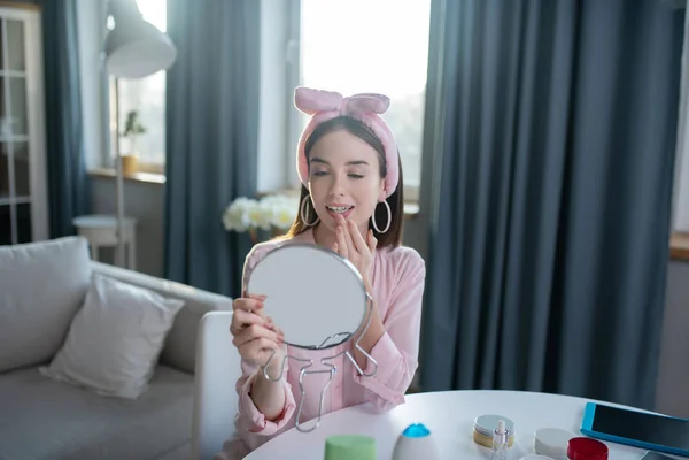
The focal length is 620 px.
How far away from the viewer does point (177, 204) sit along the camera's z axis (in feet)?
10.8

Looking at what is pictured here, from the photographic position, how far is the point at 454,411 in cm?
117

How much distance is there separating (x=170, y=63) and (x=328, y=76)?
79 cm

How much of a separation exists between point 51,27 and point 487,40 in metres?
3.03

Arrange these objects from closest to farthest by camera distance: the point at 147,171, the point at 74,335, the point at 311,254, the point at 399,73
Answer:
1. the point at 311,254
2. the point at 74,335
3. the point at 399,73
4. the point at 147,171

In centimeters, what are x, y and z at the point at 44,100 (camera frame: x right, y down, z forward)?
(-196, -84, 403)

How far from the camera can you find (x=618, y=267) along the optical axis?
79.4 inches

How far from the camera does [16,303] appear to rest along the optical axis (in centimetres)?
204

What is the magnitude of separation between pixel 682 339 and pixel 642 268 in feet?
1.00

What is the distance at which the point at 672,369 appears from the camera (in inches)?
81.8

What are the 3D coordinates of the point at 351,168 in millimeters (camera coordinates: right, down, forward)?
(12, -100, 1006)

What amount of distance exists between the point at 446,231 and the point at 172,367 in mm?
1100

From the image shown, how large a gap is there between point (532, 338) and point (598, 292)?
0.27 metres

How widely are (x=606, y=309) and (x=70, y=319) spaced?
6.02 feet

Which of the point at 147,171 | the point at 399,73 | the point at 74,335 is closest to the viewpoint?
the point at 74,335

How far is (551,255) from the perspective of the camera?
2.10 meters

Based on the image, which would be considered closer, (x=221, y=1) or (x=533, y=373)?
(x=533, y=373)

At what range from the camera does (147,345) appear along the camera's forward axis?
1943 mm

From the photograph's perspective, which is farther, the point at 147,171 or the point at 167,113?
the point at 147,171

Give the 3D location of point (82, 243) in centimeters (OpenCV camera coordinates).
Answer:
(-96, 5, 225)

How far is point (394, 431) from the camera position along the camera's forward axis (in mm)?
1070

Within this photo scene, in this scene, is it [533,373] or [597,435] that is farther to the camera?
[533,373]

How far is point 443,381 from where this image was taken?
7.85 ft
